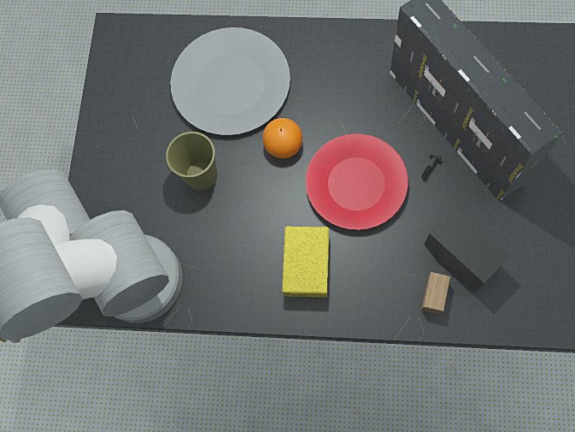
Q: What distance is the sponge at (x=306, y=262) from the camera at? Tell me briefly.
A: Depth: 1011 mm.
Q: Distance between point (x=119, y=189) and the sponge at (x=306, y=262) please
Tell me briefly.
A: My estimate is 340 mm.
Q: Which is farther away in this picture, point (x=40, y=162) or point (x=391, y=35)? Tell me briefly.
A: That's point (x=40, y=162).
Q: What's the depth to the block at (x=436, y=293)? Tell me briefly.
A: I'd estimate 990 mm.
